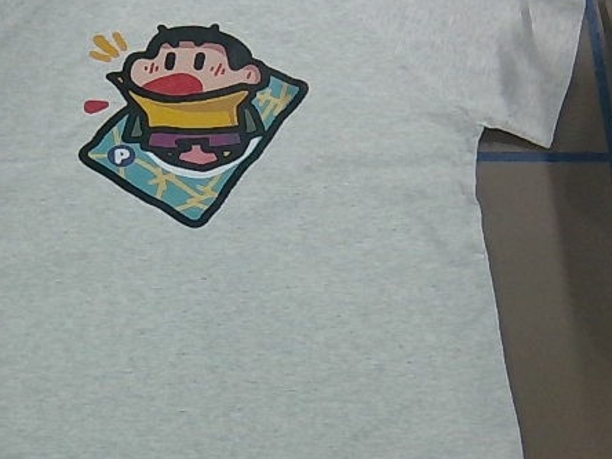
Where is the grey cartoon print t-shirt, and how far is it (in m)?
(192, 298), 0.847 m
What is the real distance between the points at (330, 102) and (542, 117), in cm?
20.1
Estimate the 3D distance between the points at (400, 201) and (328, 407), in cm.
20.4
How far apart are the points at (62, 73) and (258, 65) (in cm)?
18.8
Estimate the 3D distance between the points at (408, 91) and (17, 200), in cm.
38.4
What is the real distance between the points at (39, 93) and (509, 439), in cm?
52.7
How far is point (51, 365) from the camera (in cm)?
82.2
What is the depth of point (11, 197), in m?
0.882
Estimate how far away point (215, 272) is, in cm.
85.7
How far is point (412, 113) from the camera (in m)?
0.914
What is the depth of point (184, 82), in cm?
92.6
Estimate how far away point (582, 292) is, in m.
0.855
